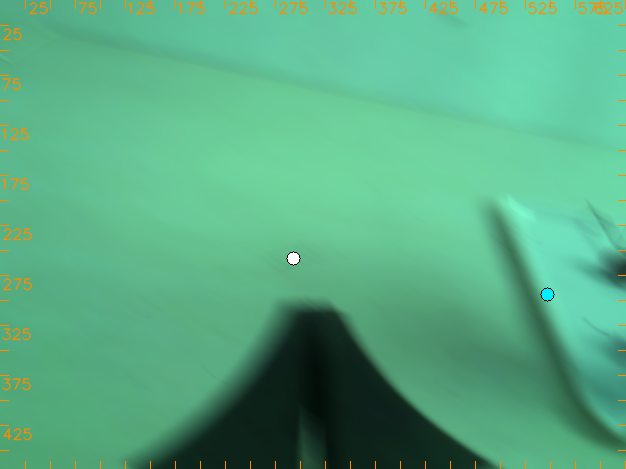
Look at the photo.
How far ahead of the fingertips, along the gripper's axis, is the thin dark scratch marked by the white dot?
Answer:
0.267 meters.
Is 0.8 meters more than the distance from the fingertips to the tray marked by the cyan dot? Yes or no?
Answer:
Yes.
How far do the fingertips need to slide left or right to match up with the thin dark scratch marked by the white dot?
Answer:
Left by 0.016 meters.
